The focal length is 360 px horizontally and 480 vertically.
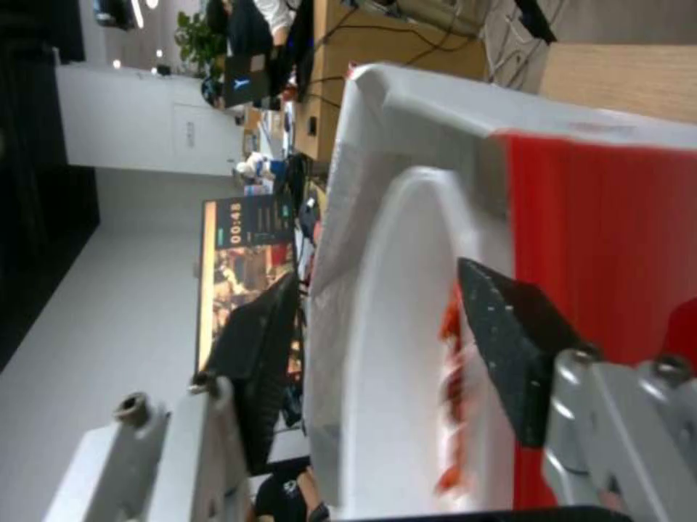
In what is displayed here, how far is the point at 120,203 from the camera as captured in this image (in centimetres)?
455.8

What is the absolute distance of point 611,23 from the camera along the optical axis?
3.829 feet

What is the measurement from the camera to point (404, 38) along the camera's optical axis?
68.55 inches

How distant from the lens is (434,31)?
1.808 meters

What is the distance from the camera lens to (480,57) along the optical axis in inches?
77.82

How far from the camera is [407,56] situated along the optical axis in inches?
69.28

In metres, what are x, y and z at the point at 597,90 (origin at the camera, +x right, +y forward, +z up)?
(0.308, 0.437, 0.160)

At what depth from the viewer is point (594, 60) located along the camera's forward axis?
439 mm

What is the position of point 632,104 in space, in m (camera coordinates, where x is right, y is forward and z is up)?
(0.323, 0.400, 0.135)

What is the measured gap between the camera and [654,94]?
38.1cm

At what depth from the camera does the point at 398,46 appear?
172.9 cm
